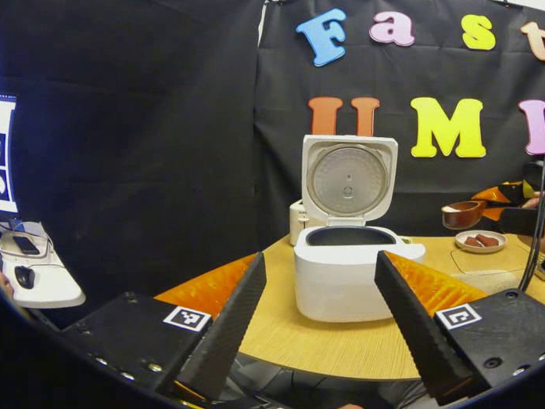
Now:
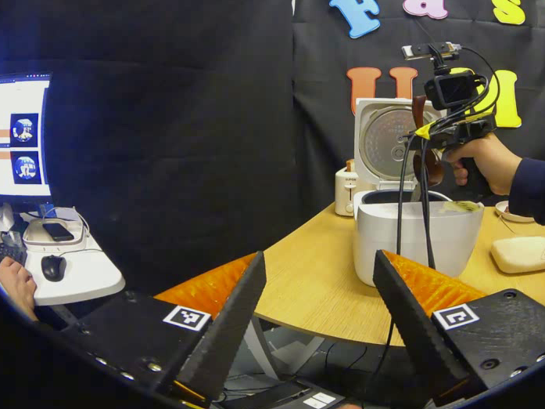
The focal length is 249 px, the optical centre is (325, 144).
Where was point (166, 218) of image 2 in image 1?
[127, 241]
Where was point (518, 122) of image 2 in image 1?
[481, 152]
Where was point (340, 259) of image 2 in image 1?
[287, 291]
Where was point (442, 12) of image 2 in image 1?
[409, 39]
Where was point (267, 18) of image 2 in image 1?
[233, 43]
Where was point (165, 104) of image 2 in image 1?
[126, 129]
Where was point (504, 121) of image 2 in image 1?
[467, 151]
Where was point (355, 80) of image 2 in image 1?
[316, 110]
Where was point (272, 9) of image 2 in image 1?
[239, 34]
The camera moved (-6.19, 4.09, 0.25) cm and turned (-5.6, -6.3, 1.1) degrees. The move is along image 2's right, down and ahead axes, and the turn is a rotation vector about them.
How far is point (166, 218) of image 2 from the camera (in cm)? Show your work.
In image 1: (127, 241)
Lens distortion: too large to triangulate
Estimated depth: about 69.9 cm
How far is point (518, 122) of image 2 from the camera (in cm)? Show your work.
In image 1: (481, 152)
Lens distortion: too large to triangulate
Estimated depth: about 89.8 cm
